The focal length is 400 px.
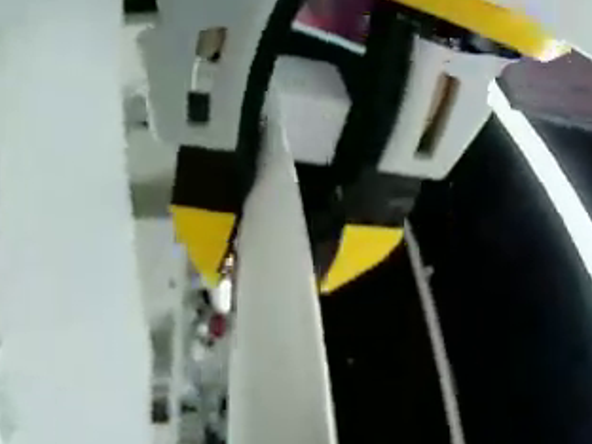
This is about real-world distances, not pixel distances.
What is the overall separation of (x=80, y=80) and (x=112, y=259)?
0.871ft

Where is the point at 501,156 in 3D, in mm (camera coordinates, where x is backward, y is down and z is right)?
(-2717, -547, 1514)

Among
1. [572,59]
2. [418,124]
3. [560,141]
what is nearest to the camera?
[418,124]

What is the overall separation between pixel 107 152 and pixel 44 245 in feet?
0.646

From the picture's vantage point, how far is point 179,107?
0.098 metres

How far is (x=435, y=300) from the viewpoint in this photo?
308.1 centimetres

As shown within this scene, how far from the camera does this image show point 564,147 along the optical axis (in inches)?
82.66

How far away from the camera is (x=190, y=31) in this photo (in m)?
0.085

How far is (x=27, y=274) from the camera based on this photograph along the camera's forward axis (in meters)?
0.213

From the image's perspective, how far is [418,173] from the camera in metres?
0.117

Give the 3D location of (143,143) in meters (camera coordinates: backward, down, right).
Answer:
(-3.522, -0.774, -1.394)

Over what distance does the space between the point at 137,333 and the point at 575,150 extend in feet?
8.130

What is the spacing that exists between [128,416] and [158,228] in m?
2.407

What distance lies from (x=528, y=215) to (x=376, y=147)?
8.962 ft

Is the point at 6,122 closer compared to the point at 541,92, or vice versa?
the point at 6,122

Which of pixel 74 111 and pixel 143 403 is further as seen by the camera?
pixel 143 403

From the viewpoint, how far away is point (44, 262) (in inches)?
9.63

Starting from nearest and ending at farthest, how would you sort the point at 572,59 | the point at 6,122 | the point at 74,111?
the point at 6,122
the point at 74,111
the point at 572,59

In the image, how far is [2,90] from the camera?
0.526ft

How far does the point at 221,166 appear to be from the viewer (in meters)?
0.109

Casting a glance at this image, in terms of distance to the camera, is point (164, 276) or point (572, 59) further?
point (164, 276)

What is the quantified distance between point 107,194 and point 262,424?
0.415m

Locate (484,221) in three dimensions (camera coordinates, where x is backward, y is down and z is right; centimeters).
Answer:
(-278.6, -5.4, 139.9)
